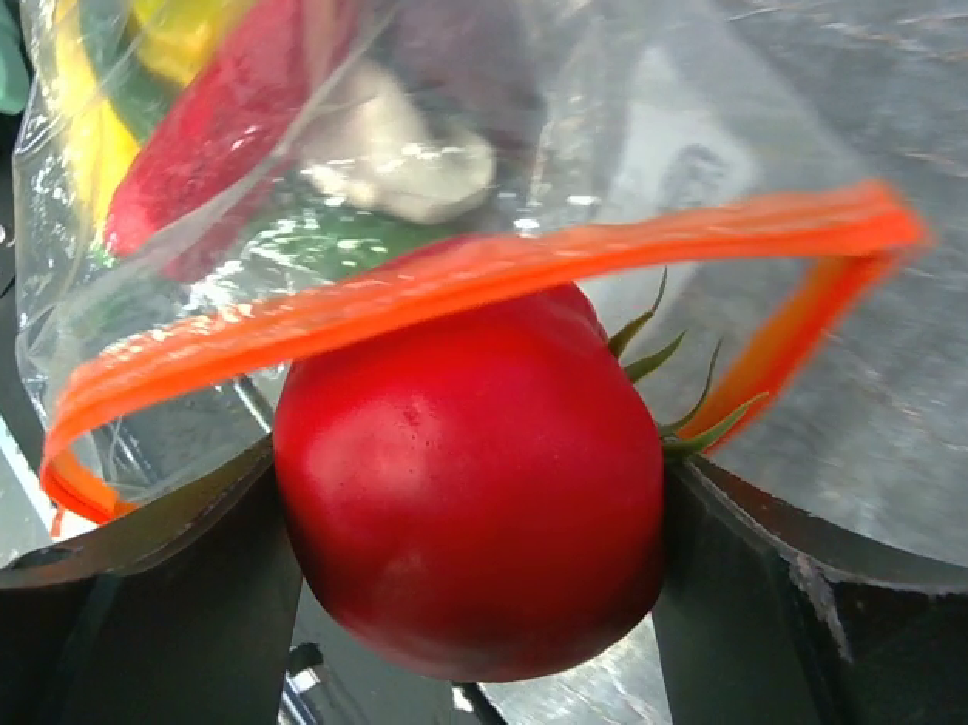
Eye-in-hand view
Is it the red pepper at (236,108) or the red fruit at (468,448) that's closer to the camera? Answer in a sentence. The red pepper at (236,108) and the red fruit at (468,448) differ in depth, and the closer of them is the red fruit.
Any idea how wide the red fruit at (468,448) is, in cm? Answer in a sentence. Edge to edge, the red fruit at (468,448) spans 6.4 centimeters.
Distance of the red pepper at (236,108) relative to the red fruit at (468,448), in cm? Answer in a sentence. The segment joining the red fruit at (468,448) and the red pepper at (236,108) has a length of 14.2 centimeters.
